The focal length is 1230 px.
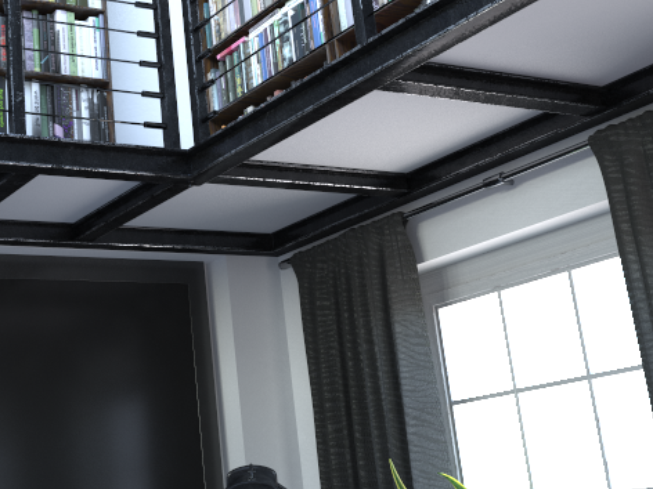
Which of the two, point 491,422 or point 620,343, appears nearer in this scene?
point 620,343

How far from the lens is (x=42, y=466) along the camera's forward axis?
4409mm

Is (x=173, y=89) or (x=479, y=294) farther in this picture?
(x=479, y=294)

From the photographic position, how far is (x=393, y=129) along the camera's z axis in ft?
12.5

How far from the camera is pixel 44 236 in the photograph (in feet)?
14.5

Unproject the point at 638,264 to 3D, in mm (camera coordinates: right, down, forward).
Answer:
(846, 48, 3503)

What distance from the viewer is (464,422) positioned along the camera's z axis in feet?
14.4

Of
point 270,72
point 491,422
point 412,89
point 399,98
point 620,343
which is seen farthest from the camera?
point 270,72

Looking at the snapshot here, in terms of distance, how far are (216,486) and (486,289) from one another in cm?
134

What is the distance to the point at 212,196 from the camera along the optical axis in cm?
434

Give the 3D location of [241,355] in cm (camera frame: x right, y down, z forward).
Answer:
(-34, 43, 487)

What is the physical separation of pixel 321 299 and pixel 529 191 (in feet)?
3.36

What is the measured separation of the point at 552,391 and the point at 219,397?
4.73ft

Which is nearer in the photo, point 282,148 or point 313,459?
point 282,148

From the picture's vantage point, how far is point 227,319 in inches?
193

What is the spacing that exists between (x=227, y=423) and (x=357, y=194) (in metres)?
1.18

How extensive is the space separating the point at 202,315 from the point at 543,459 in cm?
150

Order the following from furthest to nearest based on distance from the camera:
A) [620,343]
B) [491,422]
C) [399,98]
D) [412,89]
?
1. [491,422]
2. [620,343]
3. [399,98]
4. [412,89]

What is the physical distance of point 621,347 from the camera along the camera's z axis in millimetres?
3848

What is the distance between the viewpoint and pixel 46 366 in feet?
14.8

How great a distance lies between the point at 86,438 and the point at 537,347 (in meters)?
1.65

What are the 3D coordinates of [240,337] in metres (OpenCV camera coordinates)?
(-0.34, 0.37, 4.89)

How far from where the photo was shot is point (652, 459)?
376 cm
